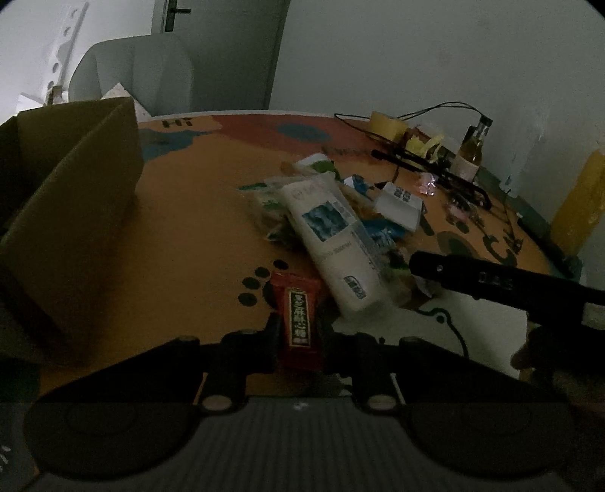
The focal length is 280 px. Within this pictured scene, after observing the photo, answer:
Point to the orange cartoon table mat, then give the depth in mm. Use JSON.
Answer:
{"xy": [197, 235], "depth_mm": 225}

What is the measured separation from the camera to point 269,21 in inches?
54.89

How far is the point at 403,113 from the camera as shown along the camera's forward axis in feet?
2.960

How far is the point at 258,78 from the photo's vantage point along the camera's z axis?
5.539 feet

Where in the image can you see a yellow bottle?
(579, 204)

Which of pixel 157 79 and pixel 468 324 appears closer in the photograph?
pixel 468 324

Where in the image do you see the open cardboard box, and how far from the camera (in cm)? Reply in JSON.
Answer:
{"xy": [76, 212], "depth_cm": 11.7}

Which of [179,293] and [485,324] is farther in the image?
[485,324]

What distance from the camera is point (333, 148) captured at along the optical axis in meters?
0.424

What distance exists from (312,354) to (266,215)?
0.138m

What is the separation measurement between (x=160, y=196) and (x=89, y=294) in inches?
5.74

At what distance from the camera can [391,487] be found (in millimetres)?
33

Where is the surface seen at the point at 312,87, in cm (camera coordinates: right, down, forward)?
(7.1, -90.6, 136.4)

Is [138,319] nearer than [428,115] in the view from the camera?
Yes

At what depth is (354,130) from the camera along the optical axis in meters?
0.531

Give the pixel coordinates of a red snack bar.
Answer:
(299, 303)

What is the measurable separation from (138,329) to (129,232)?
0.317ft

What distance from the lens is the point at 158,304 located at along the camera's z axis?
17.0cm

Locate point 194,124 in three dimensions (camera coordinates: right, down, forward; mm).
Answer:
(-171, -210, 406)

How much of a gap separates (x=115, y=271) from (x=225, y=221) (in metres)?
0.106

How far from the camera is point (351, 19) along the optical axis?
37.78 inches

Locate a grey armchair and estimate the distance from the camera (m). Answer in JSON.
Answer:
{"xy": [132, 72], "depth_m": 0.714}

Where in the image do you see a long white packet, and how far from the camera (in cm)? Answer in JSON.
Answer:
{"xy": [333, 242], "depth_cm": 19.7}
